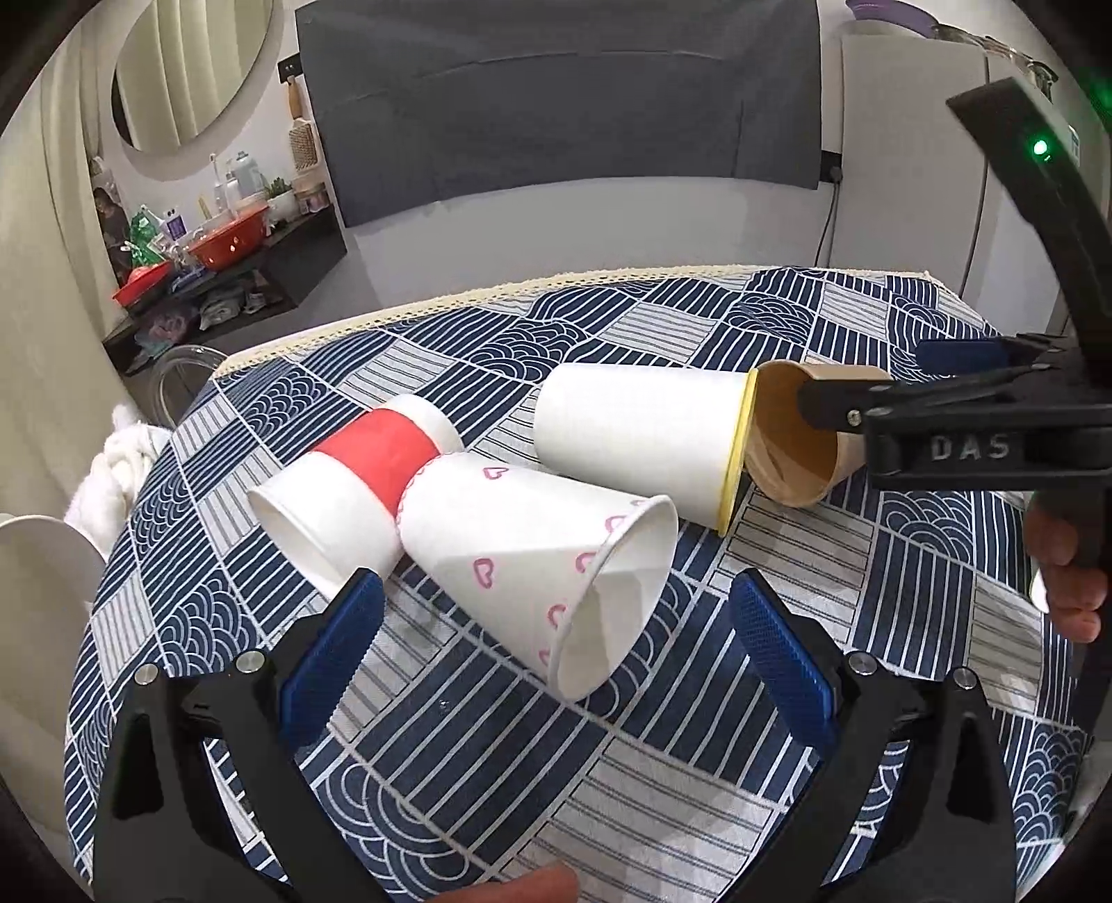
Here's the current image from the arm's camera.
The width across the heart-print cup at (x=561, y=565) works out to 58 millimeters.
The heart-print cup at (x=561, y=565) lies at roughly 110 millimeters from the camera.
